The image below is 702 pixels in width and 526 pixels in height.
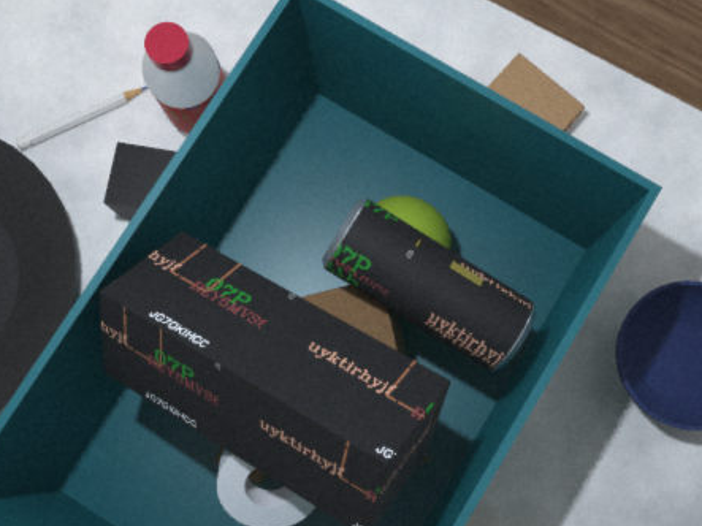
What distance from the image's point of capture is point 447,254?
0.552m

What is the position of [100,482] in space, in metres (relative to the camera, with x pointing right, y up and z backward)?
(-0.189, -0.166, -0.664)

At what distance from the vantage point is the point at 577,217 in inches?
24.89

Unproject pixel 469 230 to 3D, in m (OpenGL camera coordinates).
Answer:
(0.094, 0.025, -0.691)

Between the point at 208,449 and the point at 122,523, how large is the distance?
0.275 ft

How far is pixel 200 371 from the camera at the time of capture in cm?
50.2

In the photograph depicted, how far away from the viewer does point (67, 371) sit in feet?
1.810

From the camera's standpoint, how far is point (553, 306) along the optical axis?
671mm

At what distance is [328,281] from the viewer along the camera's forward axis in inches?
27.08

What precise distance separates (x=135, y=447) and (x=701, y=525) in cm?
43.0

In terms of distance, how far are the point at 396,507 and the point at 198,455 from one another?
155mm

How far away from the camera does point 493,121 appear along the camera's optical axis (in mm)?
563

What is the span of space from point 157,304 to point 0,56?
0.345m

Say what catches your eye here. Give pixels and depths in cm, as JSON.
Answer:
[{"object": "bowl", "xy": [691, 355], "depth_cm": 66.4}, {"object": "pencil", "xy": [76, 118], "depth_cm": 71.6}]

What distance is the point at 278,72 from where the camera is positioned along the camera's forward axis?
60.6cm
